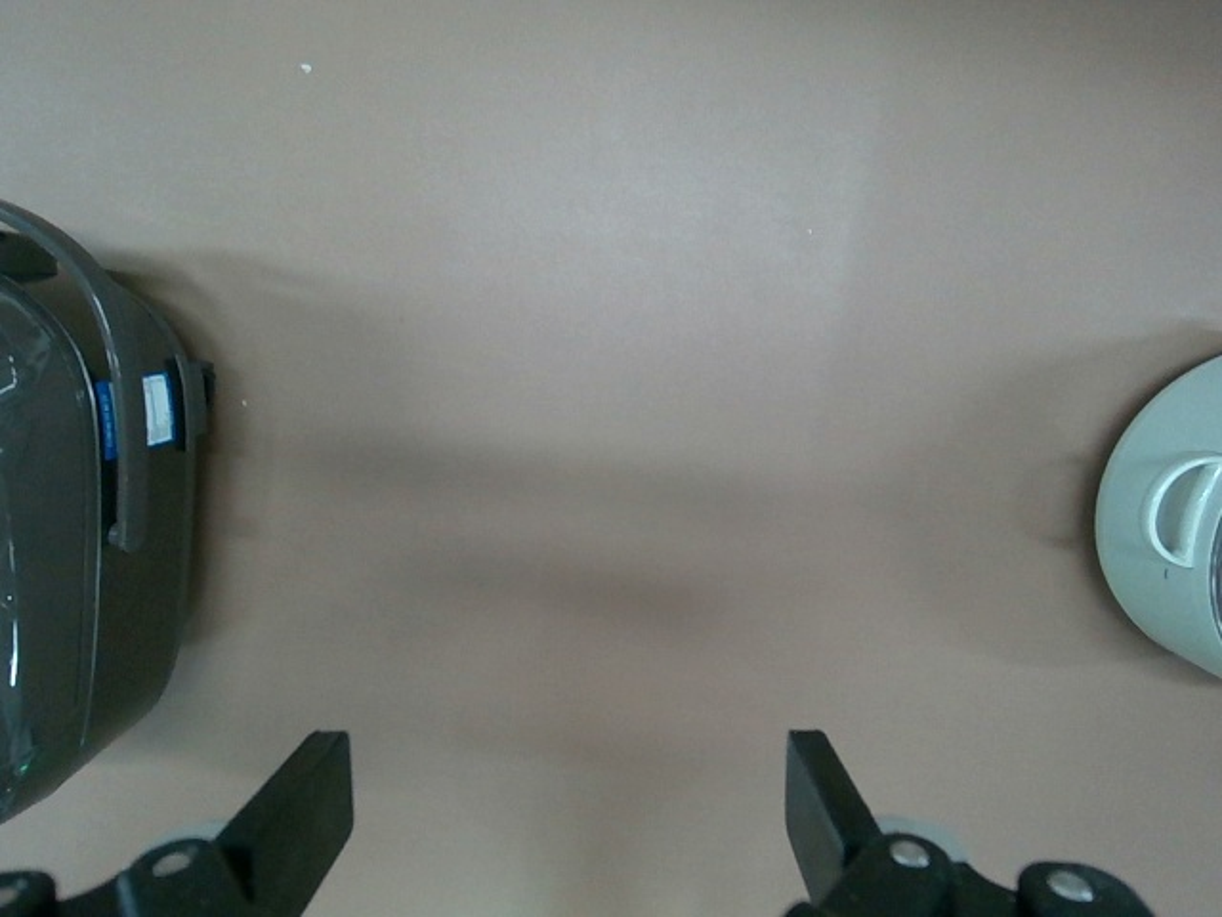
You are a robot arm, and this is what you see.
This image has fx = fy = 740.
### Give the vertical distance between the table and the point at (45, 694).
16.3 cm

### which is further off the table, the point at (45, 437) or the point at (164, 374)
the point at (45, 437)

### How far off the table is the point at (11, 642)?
17.3 cm

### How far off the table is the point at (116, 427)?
13.7 cm

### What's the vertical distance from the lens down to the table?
55.6 cm

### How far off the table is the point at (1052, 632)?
0.0 cm

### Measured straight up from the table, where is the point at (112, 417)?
13.6 cm

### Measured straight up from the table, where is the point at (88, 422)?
14.8 cm

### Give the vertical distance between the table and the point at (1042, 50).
0.0 cm

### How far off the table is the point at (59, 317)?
12.8 cm

